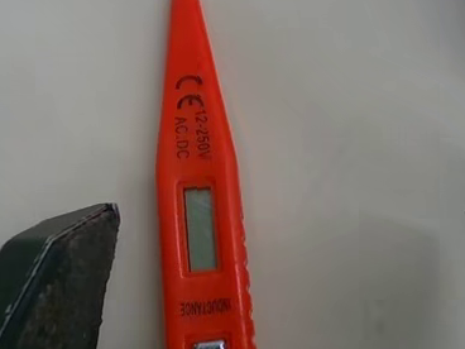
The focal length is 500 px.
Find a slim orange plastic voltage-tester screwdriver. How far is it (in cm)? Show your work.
Location: (206, 261)
Edges: (158, 201), (239, 193)
Apparent size = √((239 − 158)² + (201 − 193)²) = 81 px
Physical size ≈ 1.7 cm
Distance = focal length × physical size / apparent size = 500 × 1.7 / 81 = 10.5 cm
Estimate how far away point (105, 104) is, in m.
0.112
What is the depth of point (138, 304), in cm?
9.9
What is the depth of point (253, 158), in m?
0.109
